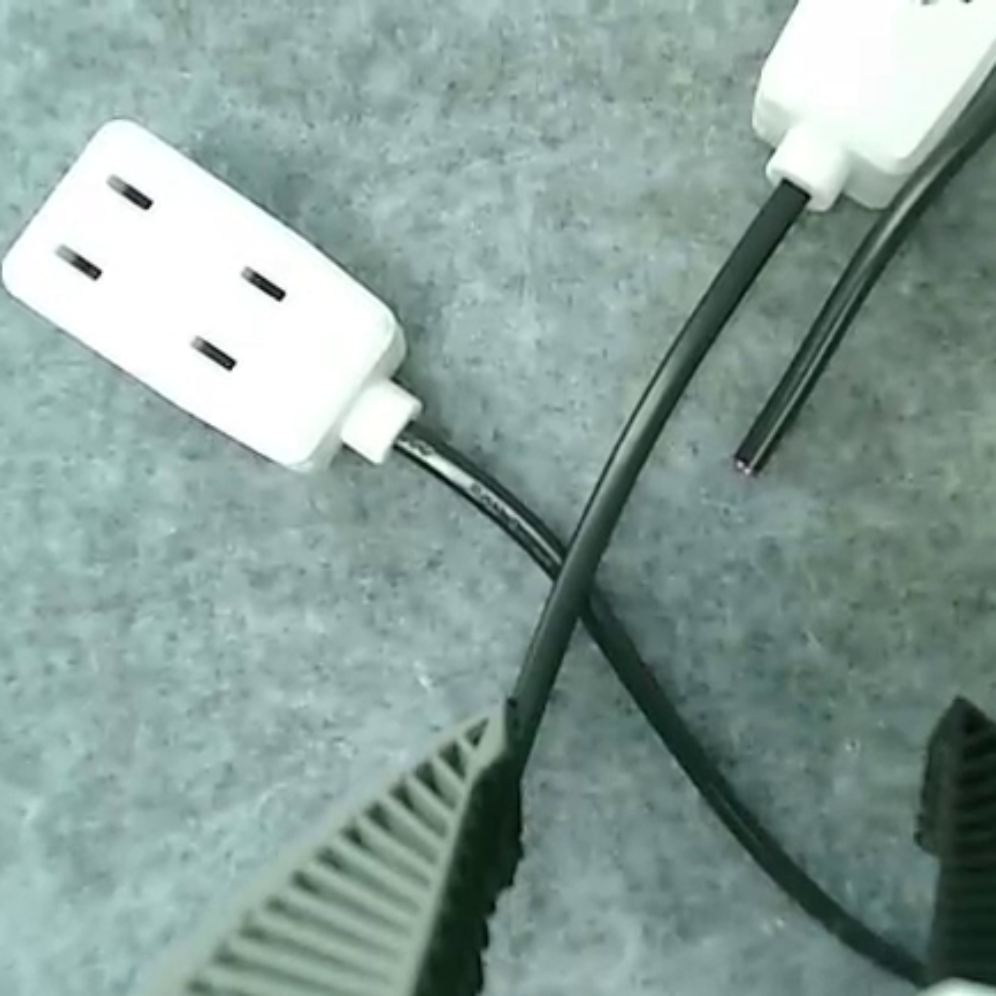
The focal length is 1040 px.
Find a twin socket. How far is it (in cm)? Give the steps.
Pixel: (203, 286)
Opposite edges: (166, 400), (286, 225)
Apparent size = sqrt((286 - 166)^2 + (400 - 225)^2) = 212 px
Actual size ≈ 2.5 cm
Depth = focal length * actual size / apparent size = 1040 * 2.5 / 212 = 12.3 cm
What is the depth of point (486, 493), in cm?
13.3
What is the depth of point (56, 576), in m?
0.135
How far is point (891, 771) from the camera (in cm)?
13.5
